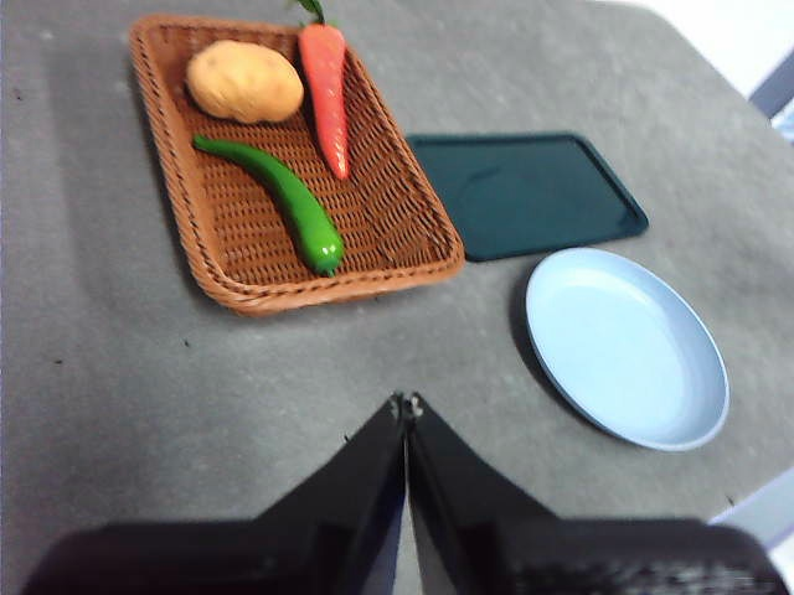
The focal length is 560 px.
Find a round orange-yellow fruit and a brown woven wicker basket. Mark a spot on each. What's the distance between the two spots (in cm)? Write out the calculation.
Round orange-yellow fruit: pixel (245, 81), depth ~ 45.0 cm
Brown woven wicker basket: pixel (168, 150), depth ~ 37.9 cm
Gap across the image ~ 8.0 cm
Depth gap = 45.0 - 37.9 = 7.1 cm
Straight-line distance = sqrt(gap across the image**2 + depth gap**2) = sqrt(8.0**2 + 7.1**2) = 10.7 cm
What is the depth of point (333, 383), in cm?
39.4
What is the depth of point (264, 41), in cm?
49.5
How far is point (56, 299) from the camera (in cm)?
36.0
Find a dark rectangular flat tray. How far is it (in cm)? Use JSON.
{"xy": [526, 192], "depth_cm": 59.7}
